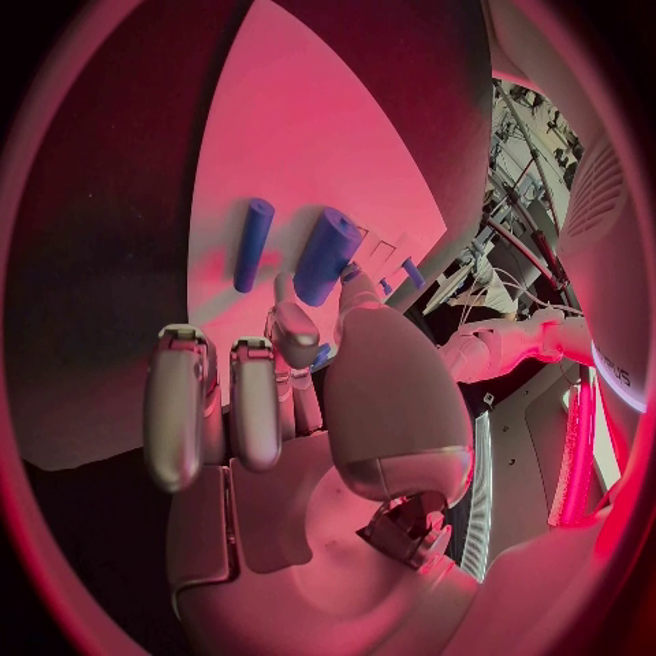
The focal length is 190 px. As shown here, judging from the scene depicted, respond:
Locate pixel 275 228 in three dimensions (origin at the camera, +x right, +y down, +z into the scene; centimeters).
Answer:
(-3.2, -5.3, 11.5)

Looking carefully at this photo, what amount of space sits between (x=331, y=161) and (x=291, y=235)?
0.165 feet

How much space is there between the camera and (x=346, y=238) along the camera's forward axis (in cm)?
11.8

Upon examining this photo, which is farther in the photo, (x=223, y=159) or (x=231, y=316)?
(x=231, y=316)

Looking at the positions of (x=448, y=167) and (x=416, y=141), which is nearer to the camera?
(x=416, y=141)

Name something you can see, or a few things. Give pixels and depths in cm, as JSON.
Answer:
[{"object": "thinner blue rod", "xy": [252, 245], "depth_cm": 9.9}, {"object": "fat blue cylinder", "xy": [327, 254], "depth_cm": 12.7}]

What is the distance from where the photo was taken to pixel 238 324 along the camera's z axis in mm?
165

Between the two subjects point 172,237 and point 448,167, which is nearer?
point 172,237

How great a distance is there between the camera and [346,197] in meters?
0.127

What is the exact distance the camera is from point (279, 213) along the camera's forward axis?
0.109 meters

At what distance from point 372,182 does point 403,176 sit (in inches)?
1.57

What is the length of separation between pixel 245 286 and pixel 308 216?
0.194ft

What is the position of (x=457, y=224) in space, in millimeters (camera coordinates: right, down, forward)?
(296, -182, 318)

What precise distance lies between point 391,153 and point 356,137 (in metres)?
0.040

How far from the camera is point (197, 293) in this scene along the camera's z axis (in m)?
0.112

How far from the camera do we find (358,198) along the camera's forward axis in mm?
133

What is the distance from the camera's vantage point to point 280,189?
96 millimetres

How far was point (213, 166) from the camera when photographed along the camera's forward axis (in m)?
0.066
